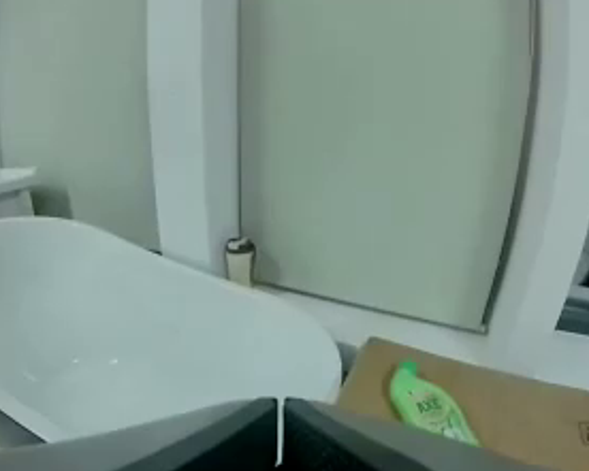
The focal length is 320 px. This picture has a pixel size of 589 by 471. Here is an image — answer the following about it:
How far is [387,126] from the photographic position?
82.6 centimetres

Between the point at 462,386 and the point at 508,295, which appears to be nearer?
the point at 462,386

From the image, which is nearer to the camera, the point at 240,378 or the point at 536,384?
the point at 536,384

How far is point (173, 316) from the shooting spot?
3.255 feet

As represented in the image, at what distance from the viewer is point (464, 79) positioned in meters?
0.712

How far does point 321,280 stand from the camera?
1043 mm

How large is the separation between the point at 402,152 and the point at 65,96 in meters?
1.511

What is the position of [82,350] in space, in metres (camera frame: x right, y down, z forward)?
(-0.780, 0.418, 1.011)

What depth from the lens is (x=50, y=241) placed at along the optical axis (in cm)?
106.0

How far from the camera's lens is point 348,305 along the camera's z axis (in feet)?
3.345

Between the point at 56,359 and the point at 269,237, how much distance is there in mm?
912

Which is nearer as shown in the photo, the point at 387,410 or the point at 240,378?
the point at 387,410

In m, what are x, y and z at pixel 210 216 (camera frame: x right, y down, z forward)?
(-0.253, -0.059, 0.949)

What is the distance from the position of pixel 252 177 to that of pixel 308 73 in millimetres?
366

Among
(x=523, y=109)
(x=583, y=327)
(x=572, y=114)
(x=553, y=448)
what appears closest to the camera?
(x=553, y=448)

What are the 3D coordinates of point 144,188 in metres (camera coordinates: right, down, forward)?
(-0.604, -0.193, 1.224)

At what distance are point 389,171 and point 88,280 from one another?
110.2cm

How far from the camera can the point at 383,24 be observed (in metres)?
0.749

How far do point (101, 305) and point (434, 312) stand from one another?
1139 mm

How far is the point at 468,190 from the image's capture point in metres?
0.783

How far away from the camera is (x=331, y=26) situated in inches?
31.57

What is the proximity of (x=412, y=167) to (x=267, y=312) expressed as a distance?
55.0cm

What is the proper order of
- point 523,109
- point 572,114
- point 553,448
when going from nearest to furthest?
point 553,448 → point 572,114 → point 523,109
